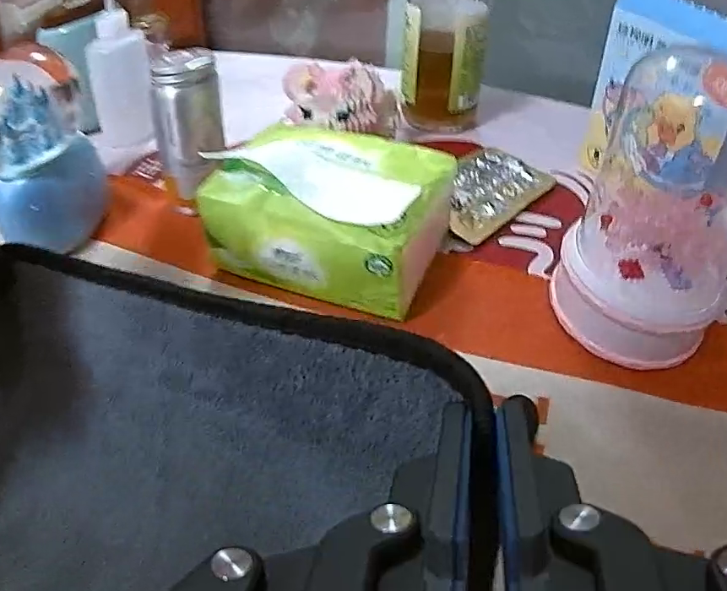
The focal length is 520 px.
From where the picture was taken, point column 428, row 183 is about 28.5 centimeters away.
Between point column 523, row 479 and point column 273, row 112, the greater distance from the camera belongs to point column 273, row 112.
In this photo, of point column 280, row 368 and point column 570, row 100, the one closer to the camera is point column 280, row 368.
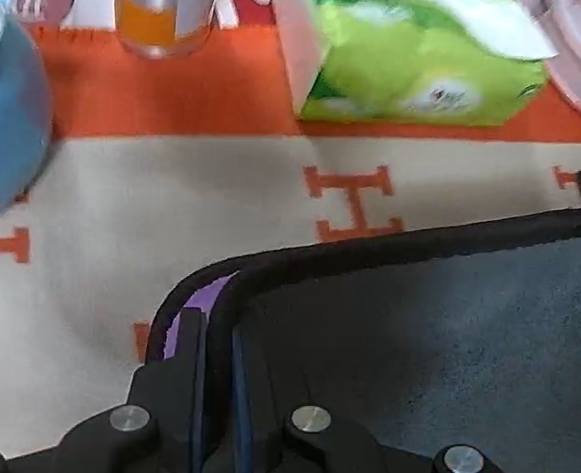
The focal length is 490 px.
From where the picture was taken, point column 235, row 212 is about 21.9 centimeters away.
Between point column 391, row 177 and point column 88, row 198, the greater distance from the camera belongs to point column 391, row 177.
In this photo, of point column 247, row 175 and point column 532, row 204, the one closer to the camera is point column 247, row 175.
